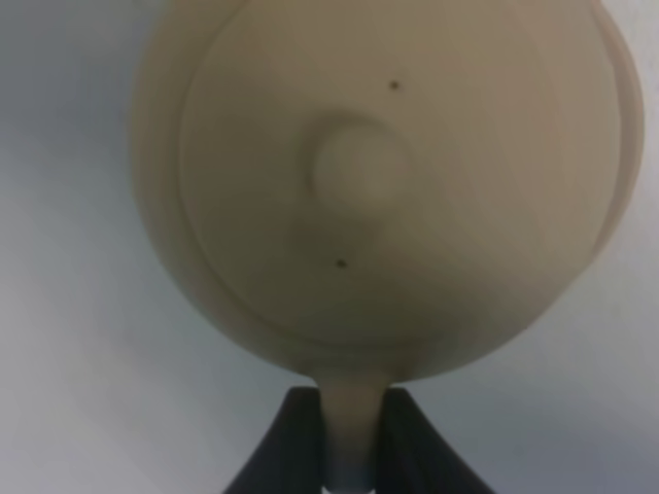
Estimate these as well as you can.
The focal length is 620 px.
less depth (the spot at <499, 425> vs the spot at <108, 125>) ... spot at <108, 125>
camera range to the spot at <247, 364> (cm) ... 21
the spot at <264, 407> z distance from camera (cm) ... 22
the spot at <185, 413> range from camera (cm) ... 23
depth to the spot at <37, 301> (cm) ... 21
